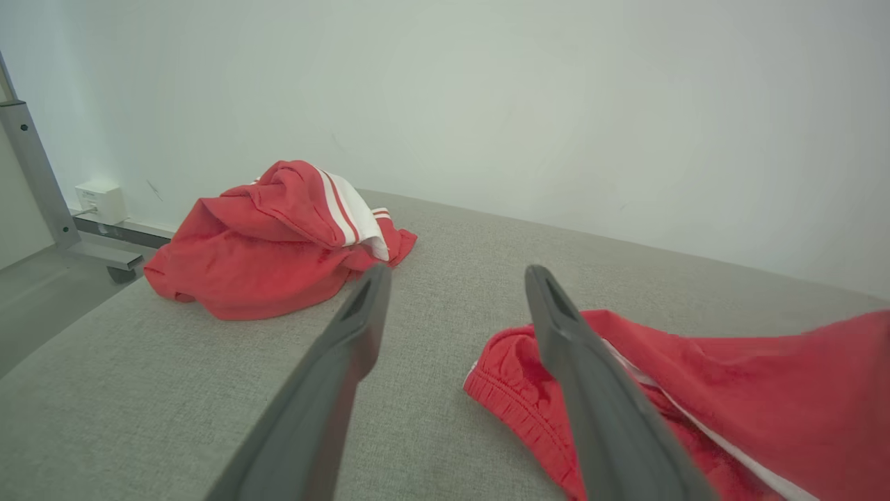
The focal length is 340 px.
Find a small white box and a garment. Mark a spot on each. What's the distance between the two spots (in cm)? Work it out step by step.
Small white box: pixel (100, 195), depth: about 77.2 cm
Garment: pixel (273, 242), depth: about 24.4 cm
Difference across the image: about 69.3 cm
Depth difference = 77.2 - 24.4 = 52.8 cm
Straight-line distance = sqrt(difference across the image^2 + depth difference^2) = sqrt(69.3^2 + 52.8^2) = 87.1 cm
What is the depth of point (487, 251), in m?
0.377
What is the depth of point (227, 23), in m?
0.602
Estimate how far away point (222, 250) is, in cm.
23.2
